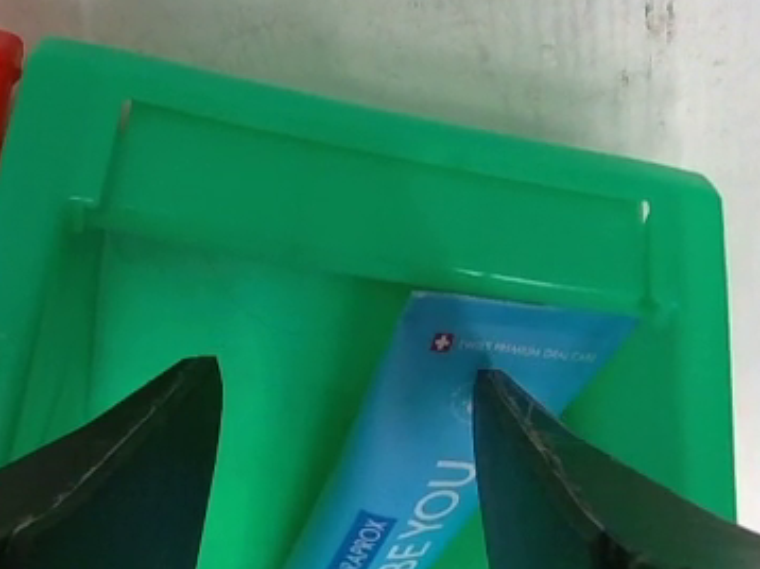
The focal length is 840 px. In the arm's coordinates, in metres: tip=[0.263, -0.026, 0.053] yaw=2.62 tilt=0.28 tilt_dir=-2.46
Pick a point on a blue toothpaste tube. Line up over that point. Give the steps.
Blue toothpaste tube: pixel (402, 493)
Going straight down, the gripper lands at: (333, 277)
Gap right in the image ≈ 0.010 m
Gap up in the image ≈ -0.022 m
Image right, in the arm's axes = (cos(yaw), sin(yaw)) = (cos(2.62), sin(2.62)) = (-0.867, 0.498)
Image up, in the arm's axes = (-sin(yaw), cos(yaw)) = (-0.498, -0.867)
Move = gap right · image right + gap up · image up = 0.010 · (-0.867, 0.498) + (-0.022) · (-0.498, -0.867) = (0.002, 0.024) m
Goal = tip + move = (0.263, -0.026) + (0.002, 0.024) = (0.265, -0.002) m
Distance to move = √(0.002² + 0.024²) = 0.024 m
Lined up already (within 0.02 m)? 0.024 ≥ 0.02, so no
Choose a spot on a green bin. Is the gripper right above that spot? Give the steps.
Green bin: pixel (185, 213)
Going straight down, the gripper lands at: (333, 277)
Gap right in the image ≈ -0.022 m
Gap up in the image ≈ 0.040 m
Image right, in the arm's axes = (cos(yaw), sin(yaw)) = (cos(2.62), sin(2.62)) = (-0.867, 0.498)
Image up, in the arm's axes = (-sin(yaw), cos(yaw)) = (-0.498, -0.867)
Move = gap right · image right + gap up · image up = -0.022 · (-0.867, 0.498) + 0.040 · (-0.498, -0.867) = (-0.001, -0.046) m
Goal = tip + move = (0.263, -0.026) + (-0.001, -0.046) = (0.262, -0.072) m
Distance to move = √((-0.001)² + (-0.046)²) = 0.046 m
Lined up (within 0.02 m)? 0.046 ≥ 0.02, so no
